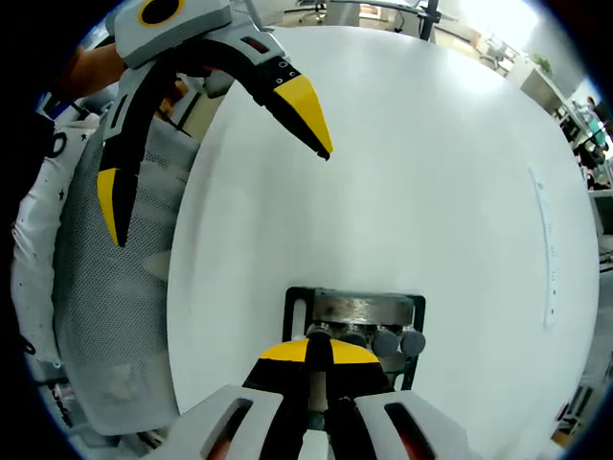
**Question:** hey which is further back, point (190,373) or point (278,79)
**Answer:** point (190,373)

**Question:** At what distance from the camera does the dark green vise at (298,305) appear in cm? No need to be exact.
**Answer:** about 19 centimeters

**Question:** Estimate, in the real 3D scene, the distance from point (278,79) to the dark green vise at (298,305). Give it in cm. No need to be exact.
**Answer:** about 18 centimeters

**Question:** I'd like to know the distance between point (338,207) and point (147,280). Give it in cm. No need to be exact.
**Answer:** about 27 centimeters

